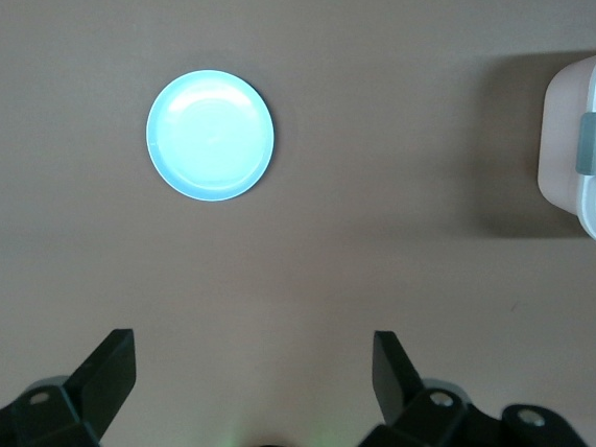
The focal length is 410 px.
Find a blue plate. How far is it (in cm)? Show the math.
Position in the image: (209, 128)
Endpoints: (209, 70), (209, 201)
Apparent size = 201 - 70 = 131 px
Actual size ≈ 18.7 cm
Distance from the camera = focal length * actual size / apparent size = 410 * 18.7 / 131 = 58.5 cm
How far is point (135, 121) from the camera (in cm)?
60.1
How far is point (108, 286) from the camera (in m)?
0.658
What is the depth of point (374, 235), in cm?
60.8
